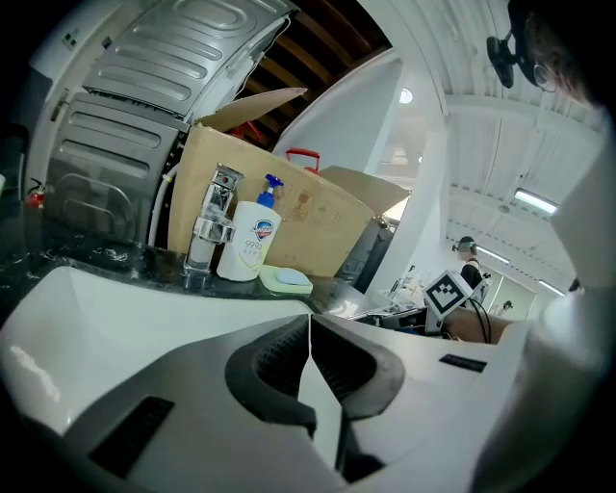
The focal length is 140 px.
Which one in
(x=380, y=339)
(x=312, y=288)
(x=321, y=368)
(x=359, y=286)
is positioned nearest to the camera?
(x=380, y=339)

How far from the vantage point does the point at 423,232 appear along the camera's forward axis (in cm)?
120.4

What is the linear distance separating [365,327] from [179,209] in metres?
0.333

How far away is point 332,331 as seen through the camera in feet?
0.265

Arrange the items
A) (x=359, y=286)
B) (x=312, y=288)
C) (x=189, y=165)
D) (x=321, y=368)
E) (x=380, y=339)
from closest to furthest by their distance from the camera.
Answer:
(x=380, y=339) → (x=321, y=368) → (x=189, y=165) → (x=312, y=288) → (x=359, y=286)

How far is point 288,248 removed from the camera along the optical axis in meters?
0.376

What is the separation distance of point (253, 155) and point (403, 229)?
5.121ft

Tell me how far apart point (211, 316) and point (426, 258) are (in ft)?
6.637

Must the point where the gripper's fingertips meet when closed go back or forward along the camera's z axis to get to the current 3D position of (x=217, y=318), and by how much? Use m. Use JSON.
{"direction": "forward", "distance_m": 0.061}

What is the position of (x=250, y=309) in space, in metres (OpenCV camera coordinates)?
(-0.097, 0.106, 0.221)

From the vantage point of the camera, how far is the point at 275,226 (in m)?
0.282

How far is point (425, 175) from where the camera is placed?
1.233 m

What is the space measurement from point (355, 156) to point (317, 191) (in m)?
0.737

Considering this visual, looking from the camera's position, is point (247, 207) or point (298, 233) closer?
point (247, 207)

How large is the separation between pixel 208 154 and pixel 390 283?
161.3 centimetres

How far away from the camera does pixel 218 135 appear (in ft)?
0.627

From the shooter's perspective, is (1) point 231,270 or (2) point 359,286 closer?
(1) point 231,270

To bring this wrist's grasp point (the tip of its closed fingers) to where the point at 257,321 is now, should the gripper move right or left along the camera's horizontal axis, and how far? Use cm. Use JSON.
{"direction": "left", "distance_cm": 8.8}

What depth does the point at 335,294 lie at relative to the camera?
416mm

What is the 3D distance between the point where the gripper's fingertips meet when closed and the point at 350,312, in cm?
27.6

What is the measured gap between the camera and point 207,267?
0.749 feet

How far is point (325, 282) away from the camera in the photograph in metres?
0.480

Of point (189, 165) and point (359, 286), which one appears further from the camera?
point (359, 286)

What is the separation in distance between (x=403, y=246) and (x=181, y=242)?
1.628m

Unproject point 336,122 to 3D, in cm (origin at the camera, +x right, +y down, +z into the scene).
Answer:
(24.3, -110.1, 105.9)

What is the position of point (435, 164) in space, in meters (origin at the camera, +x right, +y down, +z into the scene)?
(1.369, -0.888, 1.156)

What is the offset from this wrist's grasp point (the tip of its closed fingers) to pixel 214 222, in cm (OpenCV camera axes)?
(-10.2, -7.6, 1.8)
